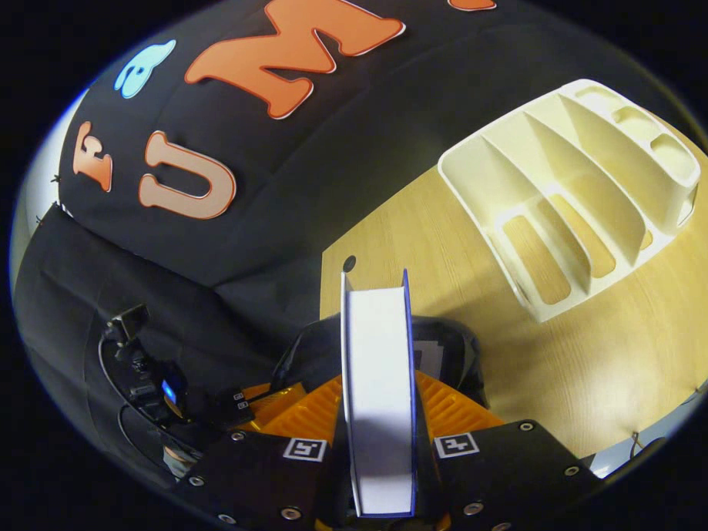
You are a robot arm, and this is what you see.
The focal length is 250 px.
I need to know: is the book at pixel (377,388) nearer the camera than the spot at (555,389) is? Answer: Yes
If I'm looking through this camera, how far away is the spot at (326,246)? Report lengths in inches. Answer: Depth: 33.4 in.
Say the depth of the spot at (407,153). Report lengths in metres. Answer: 0.541 m, roughly.
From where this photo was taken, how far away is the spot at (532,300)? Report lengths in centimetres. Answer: Close to 29.5 cm.
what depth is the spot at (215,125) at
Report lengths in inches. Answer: It's about 15.1 in away.
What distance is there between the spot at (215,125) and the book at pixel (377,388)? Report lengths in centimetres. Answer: Around 58.9 cm, point to point.
